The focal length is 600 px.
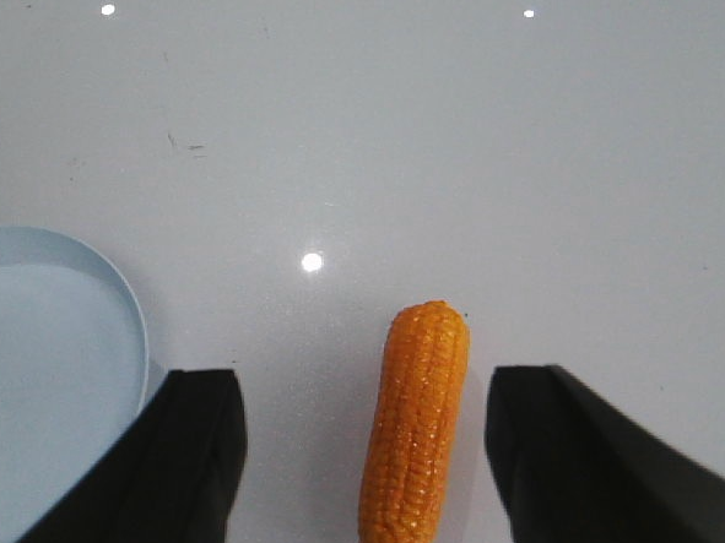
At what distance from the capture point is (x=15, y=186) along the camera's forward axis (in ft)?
1.449

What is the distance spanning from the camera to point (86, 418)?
34.8 centimetres

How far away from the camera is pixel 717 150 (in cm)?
41.4

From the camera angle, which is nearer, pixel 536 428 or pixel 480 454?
pixel 536 428

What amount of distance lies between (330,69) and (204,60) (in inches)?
4.24

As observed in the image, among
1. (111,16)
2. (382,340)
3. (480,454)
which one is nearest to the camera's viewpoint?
(480,454)

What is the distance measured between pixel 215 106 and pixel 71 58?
0.148 meters

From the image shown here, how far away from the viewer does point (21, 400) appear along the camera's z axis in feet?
1.169

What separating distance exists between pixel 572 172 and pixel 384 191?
0.128 meters

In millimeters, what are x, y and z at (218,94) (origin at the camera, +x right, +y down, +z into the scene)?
(-114, -140, 474)

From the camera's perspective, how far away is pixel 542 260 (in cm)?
38.1

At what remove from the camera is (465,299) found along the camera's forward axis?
371 mm

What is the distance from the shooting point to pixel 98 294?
1.277 feet

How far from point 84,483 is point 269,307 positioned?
0.971 ft

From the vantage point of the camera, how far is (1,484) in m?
0.332

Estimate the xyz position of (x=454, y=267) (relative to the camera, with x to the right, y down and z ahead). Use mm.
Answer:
(58, -2, 382)

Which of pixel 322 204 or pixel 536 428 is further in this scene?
pixel 322 204

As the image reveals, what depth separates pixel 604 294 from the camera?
366 millimetres

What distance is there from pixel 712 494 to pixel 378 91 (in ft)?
1.391

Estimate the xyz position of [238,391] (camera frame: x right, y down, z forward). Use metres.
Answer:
(-0.023, 0.022, 0.113)

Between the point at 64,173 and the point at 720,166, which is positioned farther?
the point at 64,173

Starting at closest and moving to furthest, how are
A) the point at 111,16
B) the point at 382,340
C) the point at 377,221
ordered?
1. the point at 382,340
2. the point at 377,221
3. the point at 111,16
